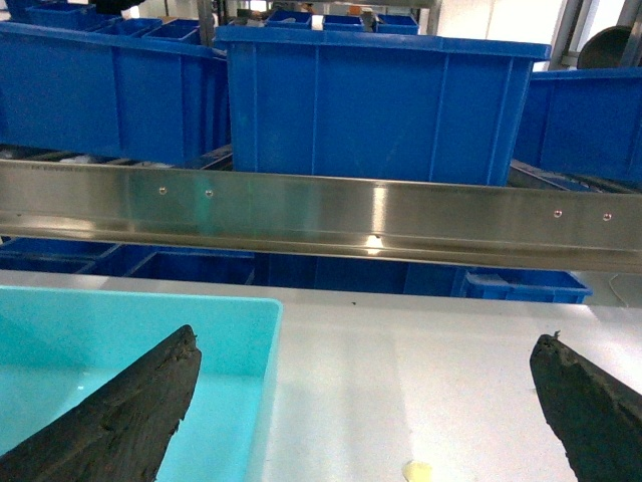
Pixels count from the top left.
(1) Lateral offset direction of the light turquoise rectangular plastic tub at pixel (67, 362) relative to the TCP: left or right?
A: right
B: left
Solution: B: left
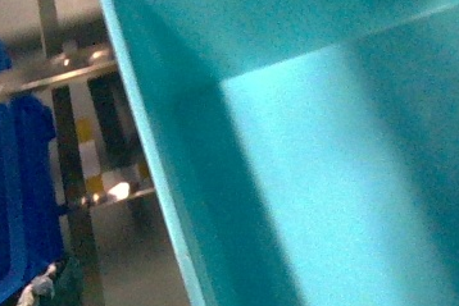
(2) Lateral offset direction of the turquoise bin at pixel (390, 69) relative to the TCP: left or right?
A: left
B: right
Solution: B: right
